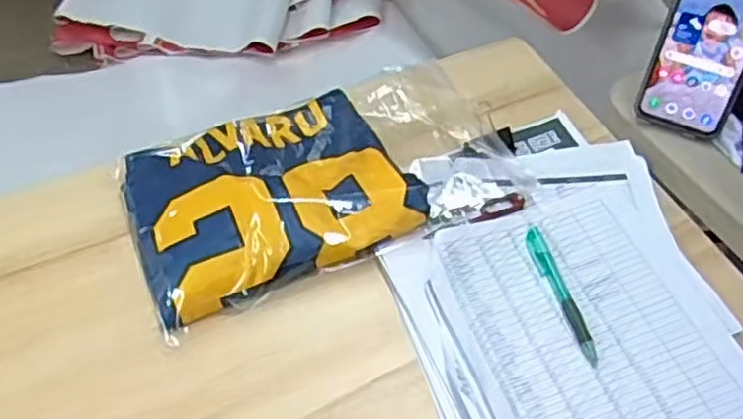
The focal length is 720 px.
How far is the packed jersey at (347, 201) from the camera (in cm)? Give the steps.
Edges: (134, 252), (486, 116)
Real size across the line of sight ~ 36.4 cm
Size in pixels = sqrt((486 - 134)**2 + (252 - 116)**2) = 377 px
Depth = focal length * real size / size in pixels = 720 * 36.4 / 377 = 69.5 cm
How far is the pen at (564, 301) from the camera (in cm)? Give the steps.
Edges: (528, 228), (596, 365)
Real size across the line of sight ~ 13.2 cm
Size in pixels = sqrt((596 - 528)**2 + (365 - 228)**2) = 153 px
Depth = focal length * real size / size in pixels = 720 * 13.2 / 153 = 62.1 cm
